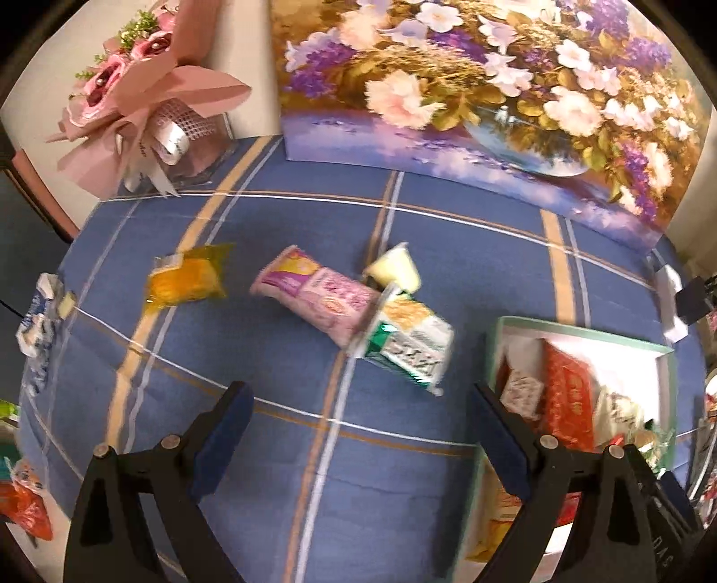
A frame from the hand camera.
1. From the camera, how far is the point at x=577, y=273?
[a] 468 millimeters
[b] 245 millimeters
[b]
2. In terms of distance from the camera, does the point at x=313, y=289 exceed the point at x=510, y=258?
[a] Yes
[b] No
[b]
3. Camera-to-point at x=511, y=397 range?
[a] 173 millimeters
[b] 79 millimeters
[a]
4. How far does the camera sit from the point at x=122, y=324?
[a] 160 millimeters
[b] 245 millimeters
[b]
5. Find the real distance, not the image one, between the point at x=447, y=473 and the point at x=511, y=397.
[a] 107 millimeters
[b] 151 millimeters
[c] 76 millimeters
[c]
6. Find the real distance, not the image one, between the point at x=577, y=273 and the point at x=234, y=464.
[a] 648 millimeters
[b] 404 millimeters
[b]
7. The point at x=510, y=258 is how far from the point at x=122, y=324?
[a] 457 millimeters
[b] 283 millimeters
[a]
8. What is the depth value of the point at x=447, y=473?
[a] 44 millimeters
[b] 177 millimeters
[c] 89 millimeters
[b]
